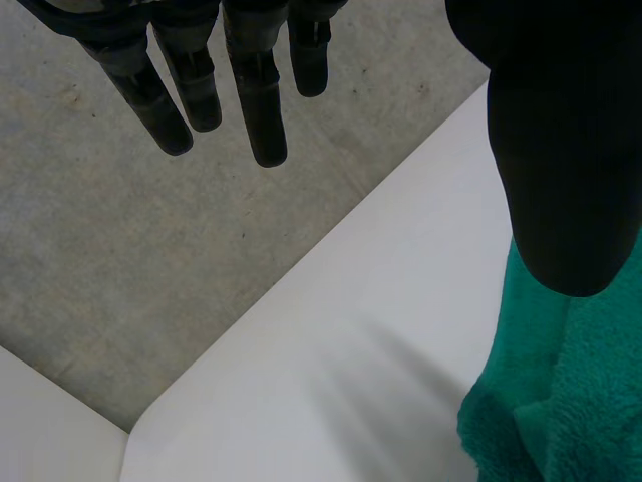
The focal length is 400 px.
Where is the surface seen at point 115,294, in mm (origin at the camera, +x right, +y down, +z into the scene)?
(-324, 79, 615)

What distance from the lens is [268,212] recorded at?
0.668 meters

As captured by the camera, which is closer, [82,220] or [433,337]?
[433,337]

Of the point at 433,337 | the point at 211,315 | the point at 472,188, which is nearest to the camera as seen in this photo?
the point at 433,337

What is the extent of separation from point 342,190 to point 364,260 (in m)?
0.210

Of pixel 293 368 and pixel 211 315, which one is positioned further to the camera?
pixel 211 315

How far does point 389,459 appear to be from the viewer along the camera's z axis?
11.04 inches

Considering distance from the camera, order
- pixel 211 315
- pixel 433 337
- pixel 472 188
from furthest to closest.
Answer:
pixel 211 315, pixel 472 188, pixel 433 337

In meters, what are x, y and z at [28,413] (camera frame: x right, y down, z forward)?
(-0.405, 0.233, 0.539)

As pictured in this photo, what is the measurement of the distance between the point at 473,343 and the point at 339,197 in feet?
1.451

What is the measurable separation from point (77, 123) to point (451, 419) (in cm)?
60.4

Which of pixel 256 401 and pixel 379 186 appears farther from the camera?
pixel 379 186

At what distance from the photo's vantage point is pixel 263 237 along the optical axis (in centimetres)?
67.3

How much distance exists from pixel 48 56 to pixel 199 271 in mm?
367

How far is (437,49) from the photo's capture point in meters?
0.714

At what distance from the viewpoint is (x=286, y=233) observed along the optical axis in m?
0.686

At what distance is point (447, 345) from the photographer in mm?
322

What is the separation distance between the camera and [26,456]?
49.3cm

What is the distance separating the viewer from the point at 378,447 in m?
0.294

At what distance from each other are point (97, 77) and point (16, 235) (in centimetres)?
25.5

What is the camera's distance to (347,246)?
603 millimetres

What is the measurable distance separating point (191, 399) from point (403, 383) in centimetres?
38.1

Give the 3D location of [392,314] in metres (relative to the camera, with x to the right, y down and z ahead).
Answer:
(0.072, 0.072, 0.404)
